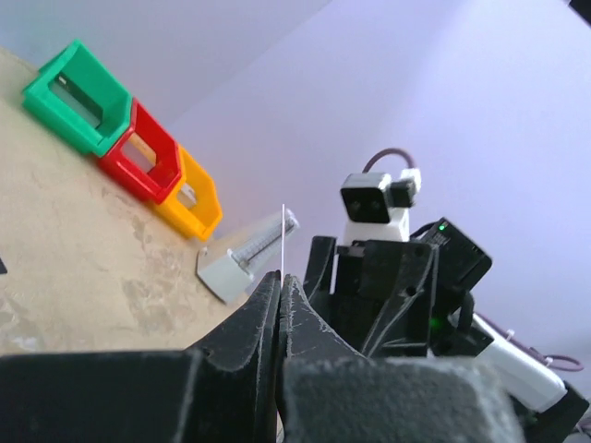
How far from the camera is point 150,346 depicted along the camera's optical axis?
0.431m

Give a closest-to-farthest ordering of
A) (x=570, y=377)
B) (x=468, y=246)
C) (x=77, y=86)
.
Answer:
(x=468, y=246)
(x=77, y=86)
(x=570, y=377)

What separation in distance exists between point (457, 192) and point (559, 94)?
0.294 metres

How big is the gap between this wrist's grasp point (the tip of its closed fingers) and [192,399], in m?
0.113

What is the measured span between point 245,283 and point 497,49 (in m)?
0.739

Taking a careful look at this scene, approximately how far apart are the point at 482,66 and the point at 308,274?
0.731 meters

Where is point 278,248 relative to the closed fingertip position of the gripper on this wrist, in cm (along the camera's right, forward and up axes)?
(-3.6, 54.2, -2.2)

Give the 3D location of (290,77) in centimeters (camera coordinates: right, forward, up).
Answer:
(-2.7, 87.4, 35.7)

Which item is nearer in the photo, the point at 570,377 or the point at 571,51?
the point at 570,377

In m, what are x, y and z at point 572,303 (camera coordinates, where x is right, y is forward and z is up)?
(0.537, 0.703, -0.155)

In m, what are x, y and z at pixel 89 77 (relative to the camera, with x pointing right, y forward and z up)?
(-0.360, 0.603, 0.249)

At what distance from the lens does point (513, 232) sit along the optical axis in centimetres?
73.8

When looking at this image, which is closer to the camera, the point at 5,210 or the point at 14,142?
the point at 5,210

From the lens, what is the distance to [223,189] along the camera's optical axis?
2.867 feet

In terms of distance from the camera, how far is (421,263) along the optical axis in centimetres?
27.0

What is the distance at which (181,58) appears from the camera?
29.81 inches

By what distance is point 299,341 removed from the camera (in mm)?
81

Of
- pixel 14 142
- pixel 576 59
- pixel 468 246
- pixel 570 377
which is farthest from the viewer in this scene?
pixel 576 59

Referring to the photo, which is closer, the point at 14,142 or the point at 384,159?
the point at 14,142

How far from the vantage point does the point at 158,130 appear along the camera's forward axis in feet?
2.319

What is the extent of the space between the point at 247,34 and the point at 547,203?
0.737 meters

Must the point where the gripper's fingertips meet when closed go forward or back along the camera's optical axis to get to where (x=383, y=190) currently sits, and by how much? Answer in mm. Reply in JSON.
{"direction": "forward", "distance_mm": 152}

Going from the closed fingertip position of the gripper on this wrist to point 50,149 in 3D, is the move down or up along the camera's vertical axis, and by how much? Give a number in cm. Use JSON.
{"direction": "up", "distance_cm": 12.7}

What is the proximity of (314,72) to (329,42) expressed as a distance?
8.0cm

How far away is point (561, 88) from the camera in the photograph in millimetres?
751

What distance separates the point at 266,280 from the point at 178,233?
0.596 metres

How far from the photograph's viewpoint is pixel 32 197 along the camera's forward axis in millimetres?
403
